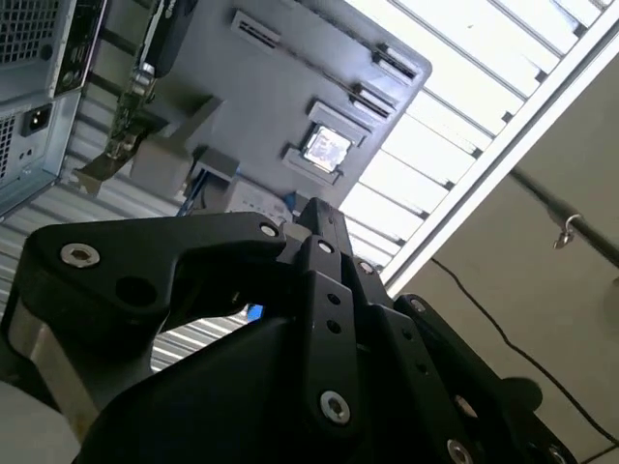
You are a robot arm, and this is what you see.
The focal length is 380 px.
[INFO] depth reading for the point at [100, 397] (cm): 6.0
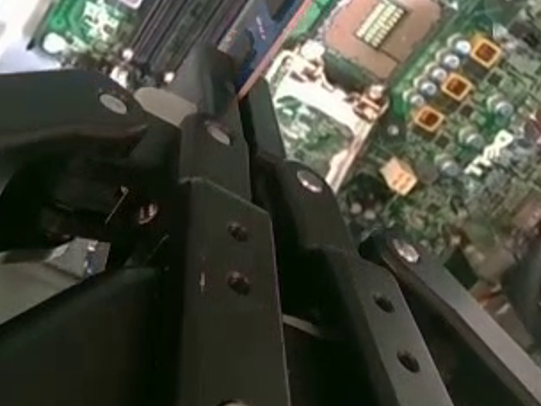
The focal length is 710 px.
[INFO] depth reading for the point at [175, 98] (cm): 13.2
